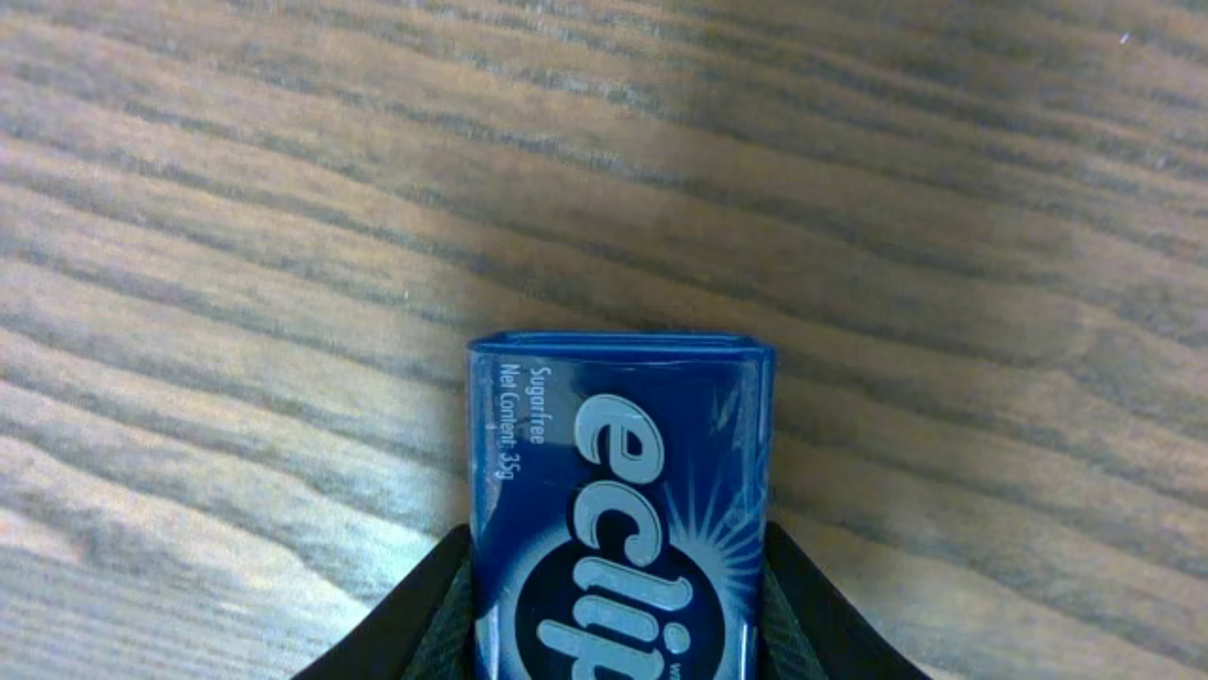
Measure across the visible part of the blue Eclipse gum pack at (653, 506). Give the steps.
Actual span ≈ 3.7 cm
Edge pixels: (472, 506), (765, 506)
Span in pixels = 765 - 472 = 293 px
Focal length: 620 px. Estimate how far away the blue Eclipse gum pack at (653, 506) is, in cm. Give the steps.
Distance = focal length × actual span / span in pixels = 620 × 3.7 / 293 = 7.8 cm
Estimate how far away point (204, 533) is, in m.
0.10
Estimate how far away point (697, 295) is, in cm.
9.5
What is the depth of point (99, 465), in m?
0.11
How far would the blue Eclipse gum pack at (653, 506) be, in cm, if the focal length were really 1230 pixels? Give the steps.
Distance = focal length × actual span / span in pixels = 1230 × 3.7 / 293 = 15.5 cm
